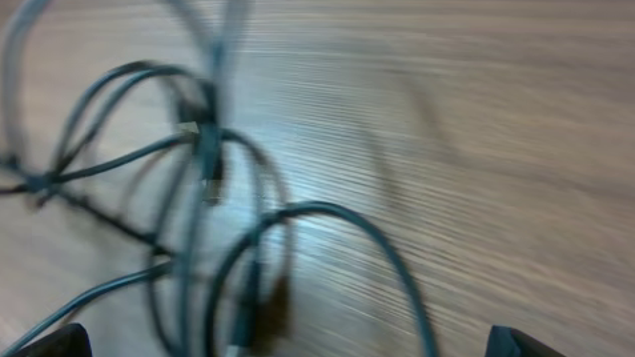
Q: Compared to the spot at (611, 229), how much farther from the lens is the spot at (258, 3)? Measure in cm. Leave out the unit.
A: 13.0
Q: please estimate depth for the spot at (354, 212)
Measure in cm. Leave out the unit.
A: 23.0
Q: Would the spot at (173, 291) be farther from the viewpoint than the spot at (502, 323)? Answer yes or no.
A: Yes.
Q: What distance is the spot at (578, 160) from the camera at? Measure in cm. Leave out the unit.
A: 20.0
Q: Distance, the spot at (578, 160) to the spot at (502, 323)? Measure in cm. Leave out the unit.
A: 8.1
